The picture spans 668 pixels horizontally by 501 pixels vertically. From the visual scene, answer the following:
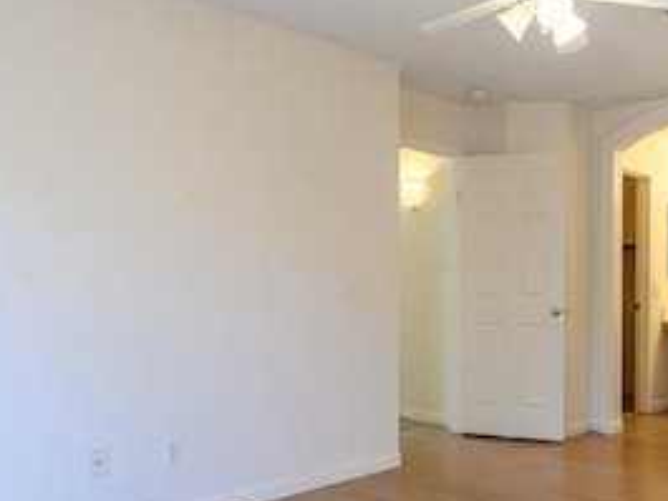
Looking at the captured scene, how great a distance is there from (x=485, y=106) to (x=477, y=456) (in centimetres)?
262

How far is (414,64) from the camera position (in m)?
4.59

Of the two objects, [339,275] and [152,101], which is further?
[339,275]

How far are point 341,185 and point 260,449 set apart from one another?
1.56 meters

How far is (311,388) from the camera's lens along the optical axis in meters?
4.21

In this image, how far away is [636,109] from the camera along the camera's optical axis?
17.3 feet

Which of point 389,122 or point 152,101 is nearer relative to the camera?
point 152,101

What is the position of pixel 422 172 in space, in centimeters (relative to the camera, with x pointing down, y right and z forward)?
(-64, 75, 605)

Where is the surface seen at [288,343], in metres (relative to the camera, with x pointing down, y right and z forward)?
(0.52, -0.22, 4.13)

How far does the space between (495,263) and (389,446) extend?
65.7 inches

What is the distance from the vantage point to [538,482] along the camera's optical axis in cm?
412

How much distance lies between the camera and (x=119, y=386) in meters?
3.55

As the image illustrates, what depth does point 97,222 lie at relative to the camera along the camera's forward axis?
351cm

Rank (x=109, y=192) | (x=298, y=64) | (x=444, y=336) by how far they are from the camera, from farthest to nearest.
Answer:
1. (x=444, y=336)
2. (x=298, y=64)
3. (x=109, y=192)

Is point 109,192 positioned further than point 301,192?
No

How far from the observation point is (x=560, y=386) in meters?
5.09

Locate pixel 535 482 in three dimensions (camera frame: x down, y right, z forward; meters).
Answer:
(1.36, 1.19, 4.12)

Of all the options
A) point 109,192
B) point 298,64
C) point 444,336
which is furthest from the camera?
point 444,336

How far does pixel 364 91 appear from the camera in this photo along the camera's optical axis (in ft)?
14.8

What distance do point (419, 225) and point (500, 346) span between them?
129 centimetres

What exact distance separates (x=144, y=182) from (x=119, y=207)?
0.17m

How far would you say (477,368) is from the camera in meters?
5.44

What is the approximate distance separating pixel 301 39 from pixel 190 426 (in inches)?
84.6
